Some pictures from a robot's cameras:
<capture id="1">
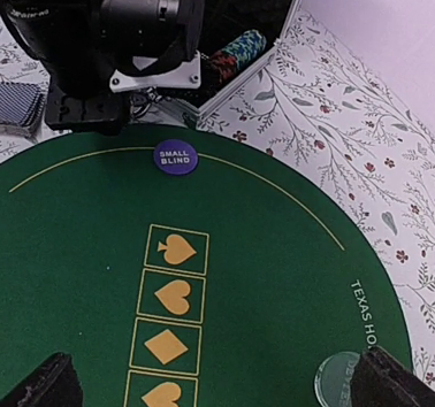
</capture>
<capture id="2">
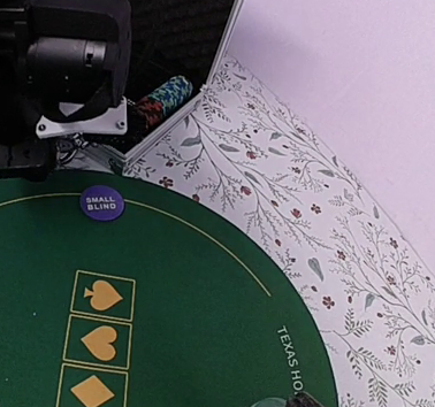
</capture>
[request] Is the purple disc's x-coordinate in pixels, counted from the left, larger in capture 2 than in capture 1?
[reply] No.
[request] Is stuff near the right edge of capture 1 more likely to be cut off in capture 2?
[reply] No.
